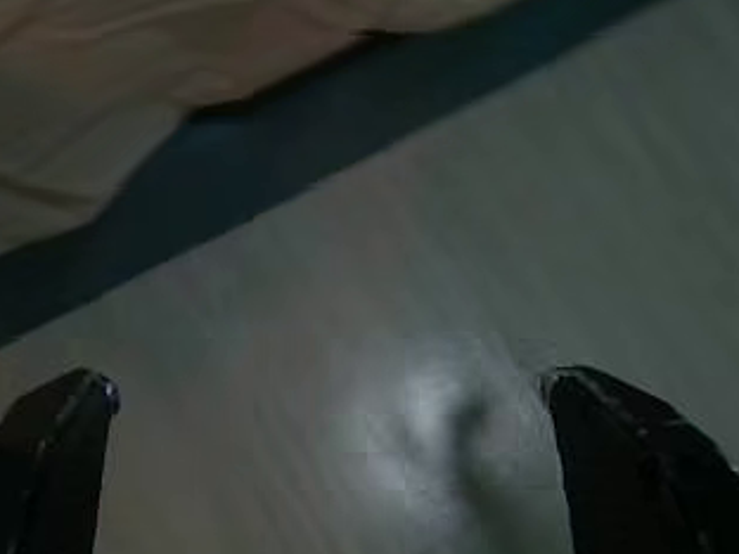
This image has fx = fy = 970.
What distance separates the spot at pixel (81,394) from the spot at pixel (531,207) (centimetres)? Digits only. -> 65.5
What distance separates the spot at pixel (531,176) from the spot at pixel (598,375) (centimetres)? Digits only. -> 64.5
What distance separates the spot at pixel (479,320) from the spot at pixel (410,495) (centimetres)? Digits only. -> 13.6
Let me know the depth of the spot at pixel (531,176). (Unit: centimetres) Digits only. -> 74.0
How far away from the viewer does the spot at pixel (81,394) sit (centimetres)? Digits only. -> 10.0
